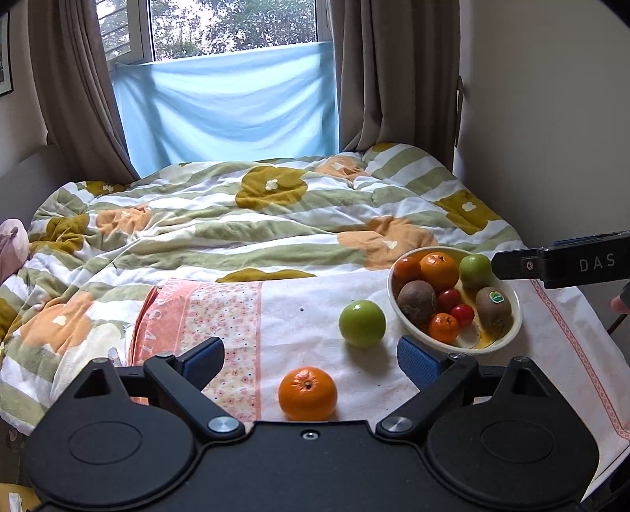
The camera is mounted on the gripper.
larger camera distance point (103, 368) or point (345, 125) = point (345, 125)
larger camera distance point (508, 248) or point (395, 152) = point (395, 152)
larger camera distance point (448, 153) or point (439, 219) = point (448, 153)
